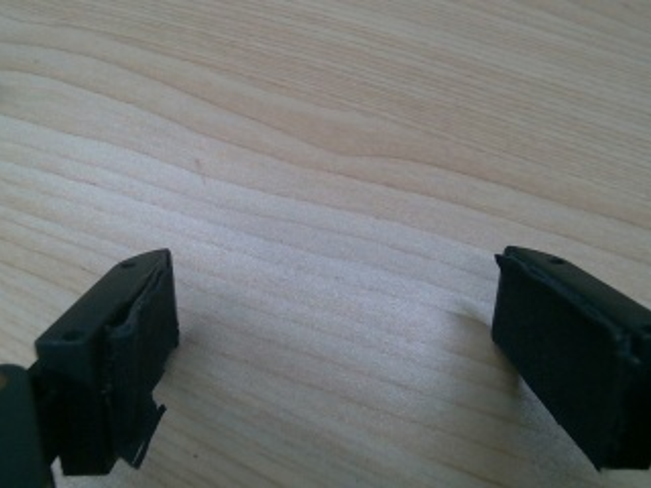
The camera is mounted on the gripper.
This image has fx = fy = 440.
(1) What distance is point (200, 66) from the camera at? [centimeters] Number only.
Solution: 14.7
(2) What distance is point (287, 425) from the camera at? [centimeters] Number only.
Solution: 9.4
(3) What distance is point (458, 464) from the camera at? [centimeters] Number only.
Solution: 9.3
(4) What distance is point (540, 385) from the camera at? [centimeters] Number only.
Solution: 7.9
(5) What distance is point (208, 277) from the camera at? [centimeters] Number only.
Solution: 11.0
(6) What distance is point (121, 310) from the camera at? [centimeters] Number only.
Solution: 6.5
